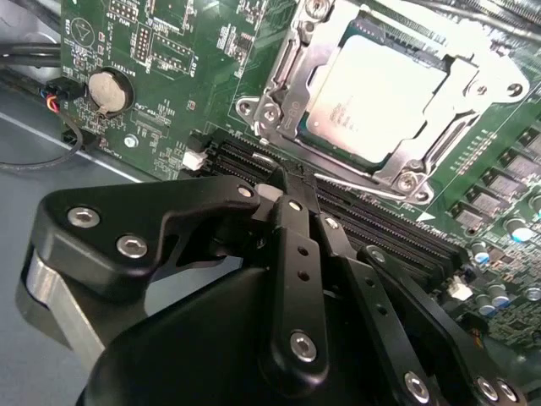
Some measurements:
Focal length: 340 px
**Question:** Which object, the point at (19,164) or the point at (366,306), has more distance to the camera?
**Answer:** Comparing the point at (366,306) and the point at (19,164), the more distant object is the point at (19,164).

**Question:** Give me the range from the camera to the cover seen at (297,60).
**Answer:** The distance between the lens and the cover seen at (297,60) is 13.5 cm.

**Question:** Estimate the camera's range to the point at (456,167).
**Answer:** The camera sees the point at (456,167) at a depth of 14.9 cm.

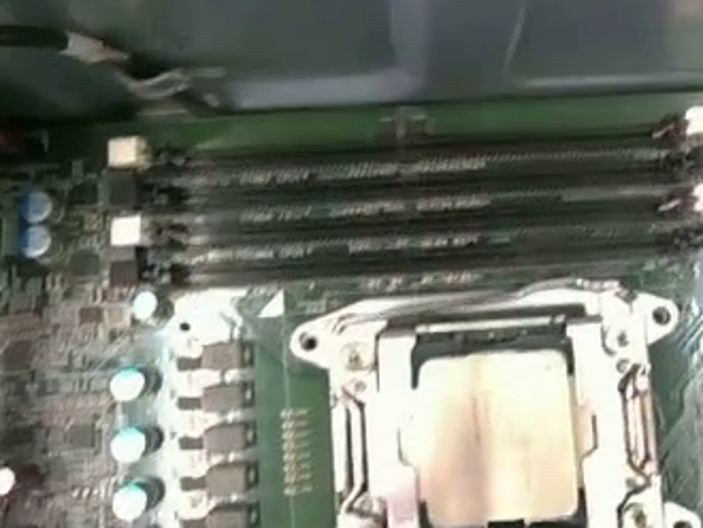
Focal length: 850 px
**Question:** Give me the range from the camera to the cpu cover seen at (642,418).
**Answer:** The distance between the lens and the cpu cover seen at (642,418) is 21.2 cm.

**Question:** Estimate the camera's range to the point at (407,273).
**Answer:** The camera sees the point at (407,273) at a depth of 22.6 cm.

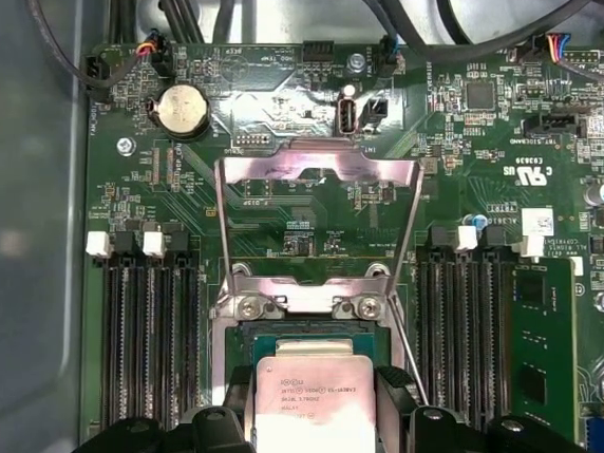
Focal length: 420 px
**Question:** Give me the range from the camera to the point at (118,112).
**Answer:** The distance between the lens and the point at (118,112) is 16.9 cm.

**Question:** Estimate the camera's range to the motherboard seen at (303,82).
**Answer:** The camera sees the motherboard seen at (303,82) at a depth of 17.3 cm.

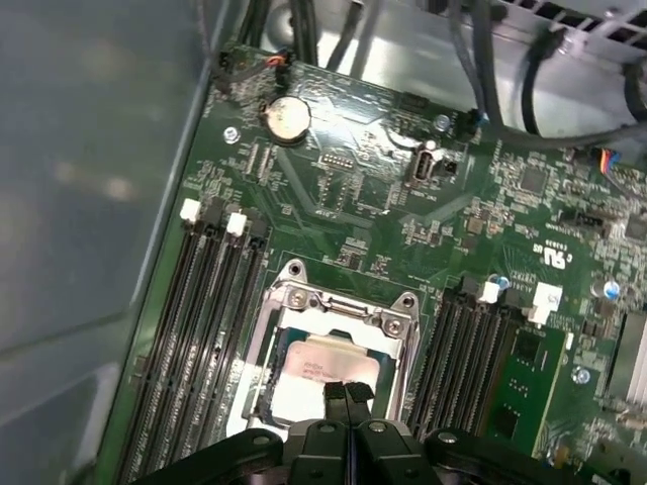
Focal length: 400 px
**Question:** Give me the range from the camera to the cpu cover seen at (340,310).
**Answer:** The distance between the lens and the cpu cover seen at (340,310) is 18.4 cm.

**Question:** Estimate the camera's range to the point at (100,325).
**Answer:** The camera sees the point at (100,325) at a depth of 15.4 cm.

